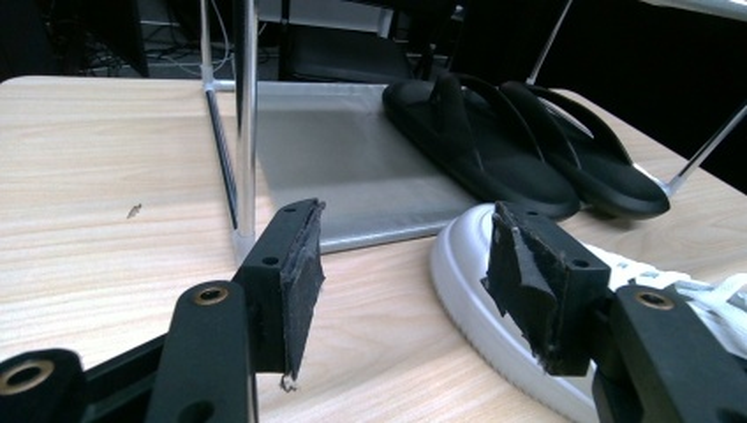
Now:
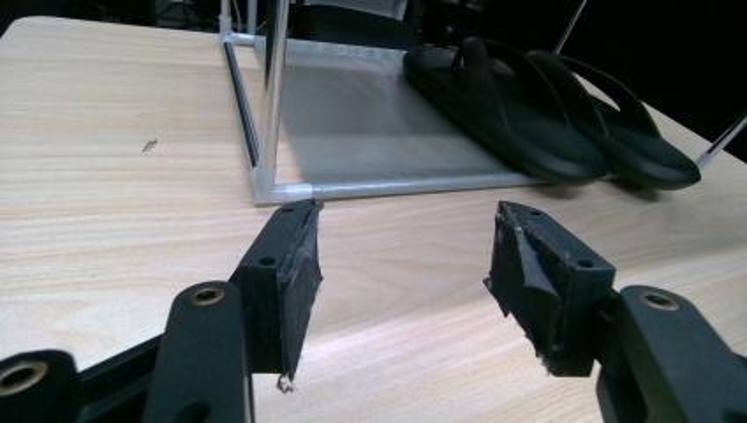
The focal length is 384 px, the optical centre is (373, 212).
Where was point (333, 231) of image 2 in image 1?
hidden
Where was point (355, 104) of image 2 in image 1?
[334, 149]
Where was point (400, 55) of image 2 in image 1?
[380, 90]
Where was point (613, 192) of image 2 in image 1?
[589, 223]
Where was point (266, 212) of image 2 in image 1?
hidden
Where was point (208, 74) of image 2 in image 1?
[191, 127]
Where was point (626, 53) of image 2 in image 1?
[606, 63]
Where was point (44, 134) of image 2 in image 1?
[32, 207]
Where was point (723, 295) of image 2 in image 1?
hidden
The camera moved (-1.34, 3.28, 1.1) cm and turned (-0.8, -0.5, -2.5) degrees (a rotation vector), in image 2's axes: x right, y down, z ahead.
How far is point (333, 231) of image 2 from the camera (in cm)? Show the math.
In image 1: hidden, so can't triangulate
Depth ≈ 23.7 cm
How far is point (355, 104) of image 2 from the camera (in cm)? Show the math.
In image 1: (334, 149)
Lens distortion: small
With the camera's turn undone = (334, 149) rotated by (0.8, 0.5, 2.5) degrees = (340, 142)
Disparity in y = 142 - 104 = 38 px
Pixels from centre = 142 - 212 = -70 px
Depth = (focal length · move down - pixels from centre · move ahead) / disparity = (384 · 3.28 - (-70) · 1.1) / 38 = (1259.52 - (-77)) / 38 = 1336.52 / 38 = 35.2 cm
